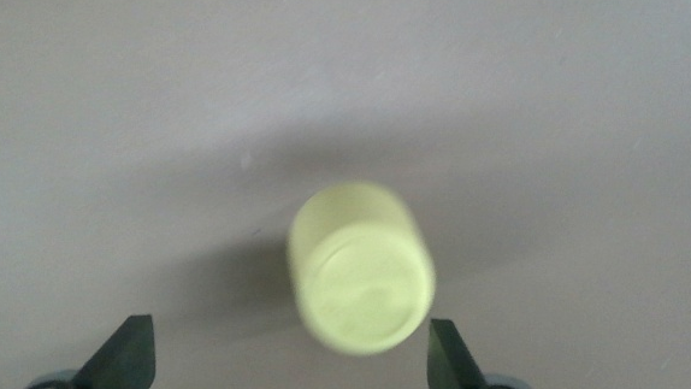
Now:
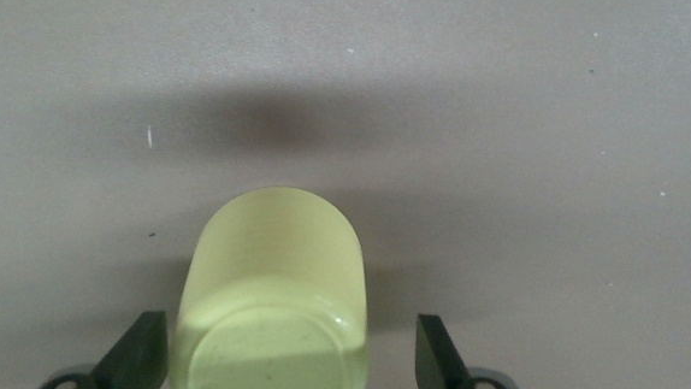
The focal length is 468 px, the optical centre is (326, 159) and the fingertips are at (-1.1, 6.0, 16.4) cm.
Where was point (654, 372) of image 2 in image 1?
[659, 295]
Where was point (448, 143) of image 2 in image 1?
[465, 137]
